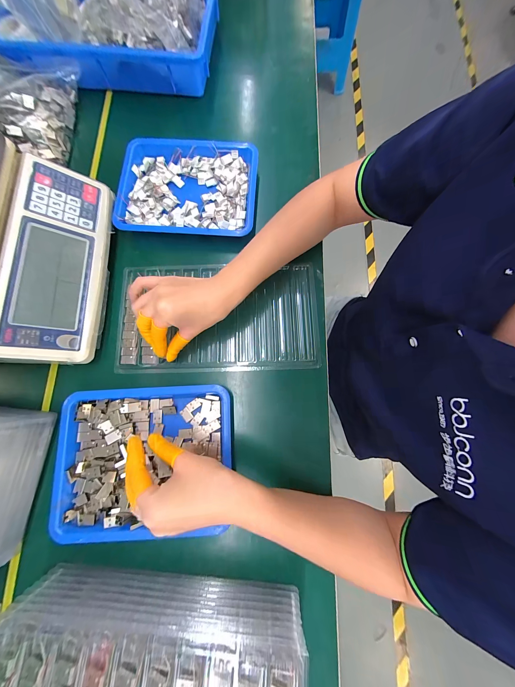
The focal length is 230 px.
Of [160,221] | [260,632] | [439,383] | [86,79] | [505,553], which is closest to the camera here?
[505,553]

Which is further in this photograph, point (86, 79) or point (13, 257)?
point (86, 79)

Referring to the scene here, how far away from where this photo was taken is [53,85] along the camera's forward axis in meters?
0.40

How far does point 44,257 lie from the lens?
0.994 feet

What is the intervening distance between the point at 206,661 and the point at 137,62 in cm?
79.7

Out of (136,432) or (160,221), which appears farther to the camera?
(160,221)

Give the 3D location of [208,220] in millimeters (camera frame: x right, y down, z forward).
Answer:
(-80, -198, 370)

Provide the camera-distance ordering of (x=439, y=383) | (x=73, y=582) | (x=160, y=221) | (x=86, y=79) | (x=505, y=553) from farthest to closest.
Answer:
(x=86, y=79) > (x=160, y=221) > (x=73, y=582) > (x=439, y=383) > (x=505, y=553)

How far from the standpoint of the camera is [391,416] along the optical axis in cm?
25.8

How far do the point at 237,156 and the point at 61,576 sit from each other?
628mm

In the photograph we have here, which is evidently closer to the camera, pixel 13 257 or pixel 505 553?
pixel 505 553

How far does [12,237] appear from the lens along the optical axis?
0.939ft

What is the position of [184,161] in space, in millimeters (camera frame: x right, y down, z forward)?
(-125, -309, 387)

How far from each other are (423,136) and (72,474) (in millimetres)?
534

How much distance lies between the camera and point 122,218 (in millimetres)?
364

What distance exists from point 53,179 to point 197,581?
0.55 m

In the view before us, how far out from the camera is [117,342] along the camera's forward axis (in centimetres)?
34.0

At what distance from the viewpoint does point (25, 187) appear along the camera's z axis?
0.29 m

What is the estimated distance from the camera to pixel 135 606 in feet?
0.81

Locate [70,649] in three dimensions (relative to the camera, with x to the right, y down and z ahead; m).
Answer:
(-0.174, 0.285, 0.218)

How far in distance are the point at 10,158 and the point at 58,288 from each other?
170 mm

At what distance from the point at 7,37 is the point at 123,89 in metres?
0.17

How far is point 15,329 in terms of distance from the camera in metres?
0.27
